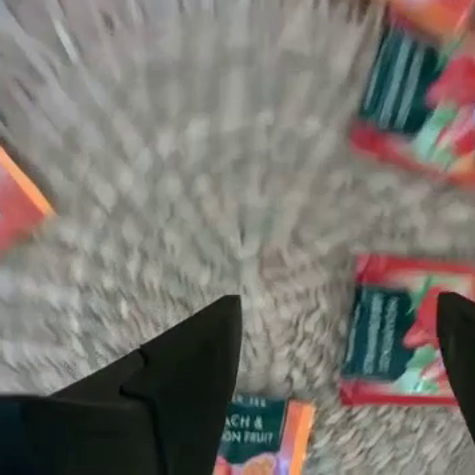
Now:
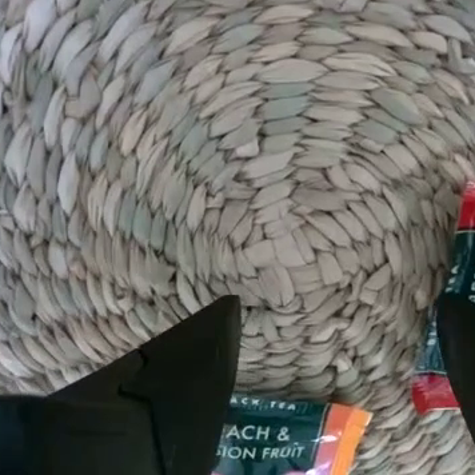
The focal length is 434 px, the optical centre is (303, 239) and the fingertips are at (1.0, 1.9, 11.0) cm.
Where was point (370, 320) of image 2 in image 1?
[312, 344]
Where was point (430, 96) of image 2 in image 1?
[337, 209]
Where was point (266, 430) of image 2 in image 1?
[246, 419]
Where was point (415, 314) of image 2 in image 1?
[340, 340]
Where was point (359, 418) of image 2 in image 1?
[310, 415]
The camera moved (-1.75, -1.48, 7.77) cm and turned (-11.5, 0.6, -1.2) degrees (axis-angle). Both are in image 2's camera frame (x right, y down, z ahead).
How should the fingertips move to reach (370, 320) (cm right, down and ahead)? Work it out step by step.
In image 1: (312, 344)
Lens distortion: small
With the camera's turn undone = (312, 344) rotated by (11.5, -0.6, 1.2) degrees = (306, 255)
Shift in y = 255 - 320 = -65 px
Pixels from centre = 255 - 239 = 16 px
Depth = (focal length * move down - pixels from centre * move ahead) / shift = (434 * (-1.48) - 16 * 7.77) / (-65) = (-642.32 - 124.32) / (-65) = -766.64 / (-65) = 11.8 cm
Right of the camera = (x - centre x) * depth / focal length = (370 - 303) * 11.8 / 434 = 1.8 cm
Down from the camera = (y - centre y) * depth / focal length = (320 - 239) * 11.8 / 434 = 2.2 cm
From the fingertips = (right, down, depth) - fingertips = (1.8, 2.2, 11.8) - (1.0, 1.9, 11.0) = (0.8, 0.3, 0.8) cm
Between the fingers? maybe
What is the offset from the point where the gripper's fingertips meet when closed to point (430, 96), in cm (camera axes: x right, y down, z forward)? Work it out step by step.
In image 1: (337, 209)
Lens distortion: small
With the camera's turn undone = (337, 209) rotated by (11.5, -0.6, 1.2) degrees = (335, 120)
Shift in x = 335 - 430 = -95 px
Pixels from centre = 335 - 303 = 32 px
Depth = (focal length * move right - pixels from centre * move ahead) / shift = (434 * (-1.75) - 32 * 7.77) / (-95) = (-759.5 - 248.64) / (-95) = -1008.14 / (-95) = 10.6 cm
Right of the camera = (x - centre x) * depth / focal length = (430 - 303) * 10.6 / 434 = 3.1 cm
Down from the camera = (y - centre y) * depth / focal length = (96 - 239) * 10.6 / 434 = -3.5 cm
From the fingertips = (right, down, depth) - fingertips = (3.1, -3.5, 10.6) - (1.0, 1.9, 11.0) = (2.1, -5.4, -0.4) cm
Between the fingers? no
